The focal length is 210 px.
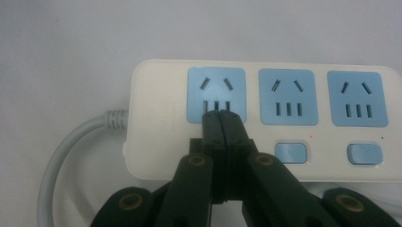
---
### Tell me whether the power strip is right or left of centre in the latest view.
right

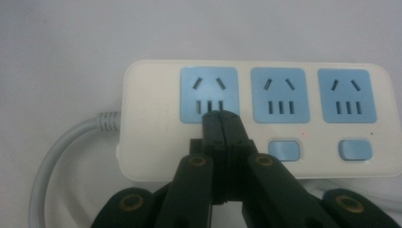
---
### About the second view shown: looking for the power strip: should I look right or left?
right

